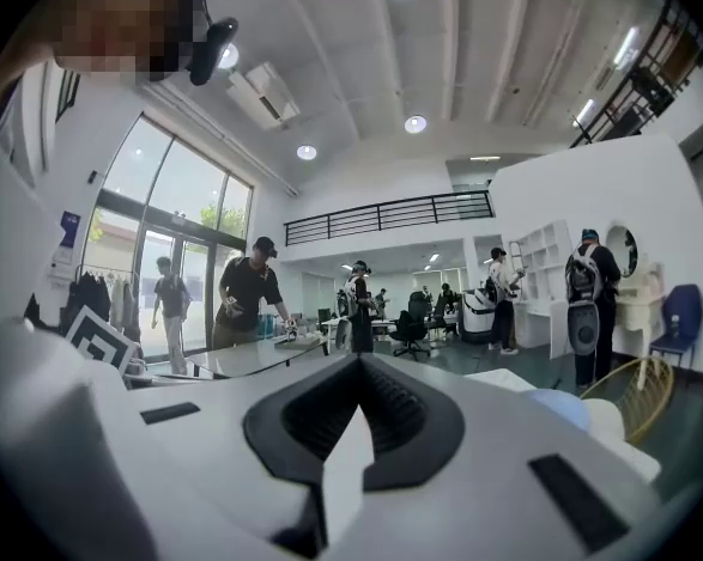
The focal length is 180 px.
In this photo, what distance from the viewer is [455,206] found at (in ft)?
13.059

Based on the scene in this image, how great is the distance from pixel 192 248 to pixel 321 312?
15.922 feet

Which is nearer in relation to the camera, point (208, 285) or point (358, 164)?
point (208, 285)

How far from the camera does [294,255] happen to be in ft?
16.962

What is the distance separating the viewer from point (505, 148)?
3435mm

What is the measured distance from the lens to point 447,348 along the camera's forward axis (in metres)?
2.987

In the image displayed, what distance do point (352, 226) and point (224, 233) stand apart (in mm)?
3263

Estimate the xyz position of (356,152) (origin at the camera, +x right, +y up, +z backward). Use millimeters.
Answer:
(117, 4009, -4900)

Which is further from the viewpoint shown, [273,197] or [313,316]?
[313,316]

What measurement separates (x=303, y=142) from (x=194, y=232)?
12.889ft

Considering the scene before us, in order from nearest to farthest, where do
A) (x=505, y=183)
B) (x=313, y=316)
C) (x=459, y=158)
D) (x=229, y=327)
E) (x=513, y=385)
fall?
(x=513, y=385)
(x=229, y=327)
(x=505, y=183)
(x=459, y=158)
(x=313, y=316)

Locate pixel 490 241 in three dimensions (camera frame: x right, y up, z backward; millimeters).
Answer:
(3507, 961, -3801)

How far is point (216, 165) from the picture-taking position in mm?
3367

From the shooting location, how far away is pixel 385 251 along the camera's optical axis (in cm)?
469.2

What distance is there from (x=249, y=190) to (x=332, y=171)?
2.573 meters

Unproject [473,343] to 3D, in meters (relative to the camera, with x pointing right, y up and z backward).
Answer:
(2.273, -1.228, -2.924)

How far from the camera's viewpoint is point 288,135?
4163 mm

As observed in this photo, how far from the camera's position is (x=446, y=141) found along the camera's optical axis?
4.031 meters

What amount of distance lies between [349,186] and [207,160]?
3821 mm

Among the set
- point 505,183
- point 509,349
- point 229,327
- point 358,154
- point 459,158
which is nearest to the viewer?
point 229,327

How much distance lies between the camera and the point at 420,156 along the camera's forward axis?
4291 mm

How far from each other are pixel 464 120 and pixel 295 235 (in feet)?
21.150

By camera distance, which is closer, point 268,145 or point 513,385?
point 513,385
